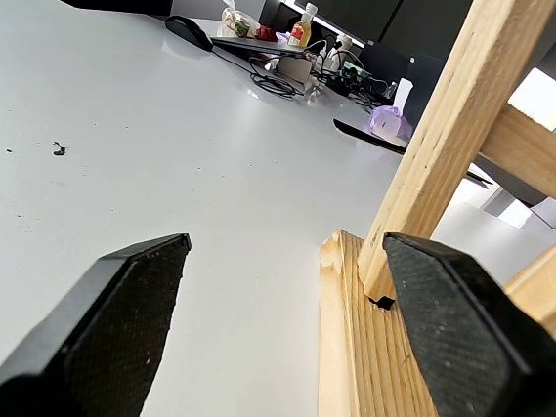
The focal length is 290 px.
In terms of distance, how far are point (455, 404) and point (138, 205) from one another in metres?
0.180

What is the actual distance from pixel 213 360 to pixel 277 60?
0.913m

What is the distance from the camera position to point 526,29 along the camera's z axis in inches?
4.95

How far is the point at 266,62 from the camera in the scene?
2.846 ft

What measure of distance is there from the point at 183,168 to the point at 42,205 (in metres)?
0.101

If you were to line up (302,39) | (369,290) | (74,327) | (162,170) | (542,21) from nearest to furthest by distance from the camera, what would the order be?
(74,327), (542,21), (369,290), (162,170), (302,39)

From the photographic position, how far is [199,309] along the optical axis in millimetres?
145

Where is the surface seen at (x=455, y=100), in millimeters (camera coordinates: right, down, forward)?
(85, -51, 144)

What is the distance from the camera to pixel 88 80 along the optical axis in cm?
28.5

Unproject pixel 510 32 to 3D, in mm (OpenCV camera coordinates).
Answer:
(98, -74, 127)

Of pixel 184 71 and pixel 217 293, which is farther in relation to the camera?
pixel 184 71

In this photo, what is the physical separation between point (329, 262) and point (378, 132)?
2.064 feet

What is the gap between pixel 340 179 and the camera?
1.260 ft

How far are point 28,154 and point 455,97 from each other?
23.5 centimetres

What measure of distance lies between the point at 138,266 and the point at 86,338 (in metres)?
0.020

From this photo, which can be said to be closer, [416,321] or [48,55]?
[416,321]

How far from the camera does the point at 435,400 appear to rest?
0.067 m

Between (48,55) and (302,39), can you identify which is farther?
(302,39)

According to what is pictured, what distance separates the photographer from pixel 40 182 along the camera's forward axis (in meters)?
0.165

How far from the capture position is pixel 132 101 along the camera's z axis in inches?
11.51

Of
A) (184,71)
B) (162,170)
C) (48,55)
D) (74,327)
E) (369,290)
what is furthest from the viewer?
(184,71)

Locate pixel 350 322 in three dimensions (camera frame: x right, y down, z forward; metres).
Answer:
(0.037, 0.059, 0.151)

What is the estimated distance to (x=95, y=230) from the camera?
0.156 metres
